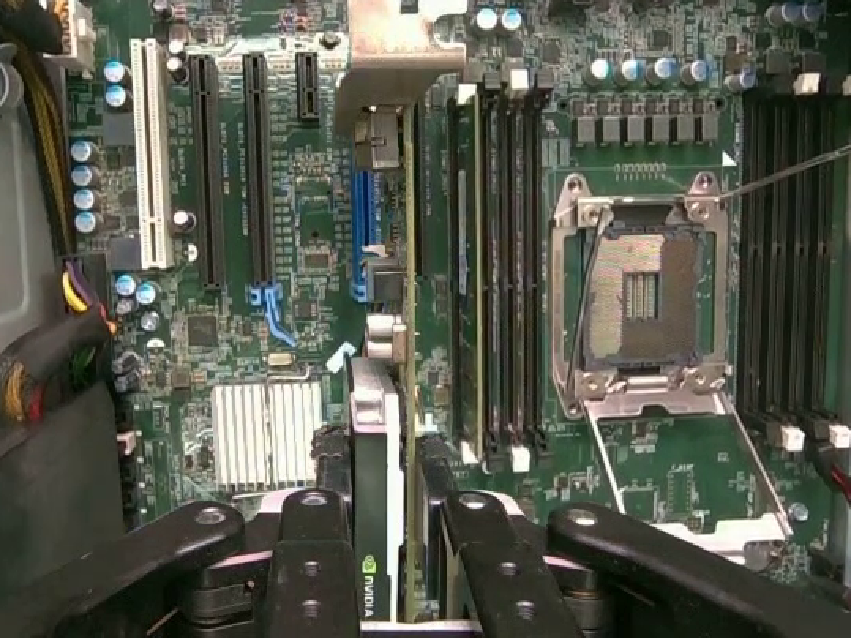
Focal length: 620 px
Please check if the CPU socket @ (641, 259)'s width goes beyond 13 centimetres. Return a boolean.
False

